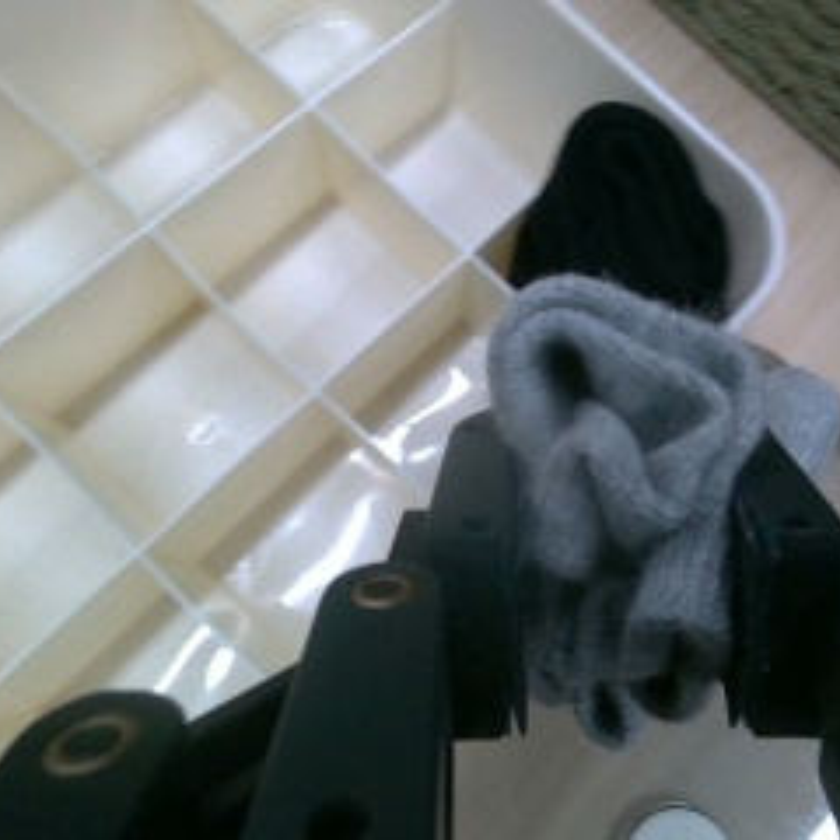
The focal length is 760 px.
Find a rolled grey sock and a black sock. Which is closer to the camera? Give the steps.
Rolled grey sock: at (631, 474), depth ≈ 8.5 cm
Black sock: at (628, 201), depth ≈ 18.7 cm
Comparison: 8.5 < 18.7
Closer to the camera: rolled grey sock
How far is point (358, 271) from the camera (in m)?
0.256
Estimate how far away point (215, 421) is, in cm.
23.8
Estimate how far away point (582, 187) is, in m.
0.193
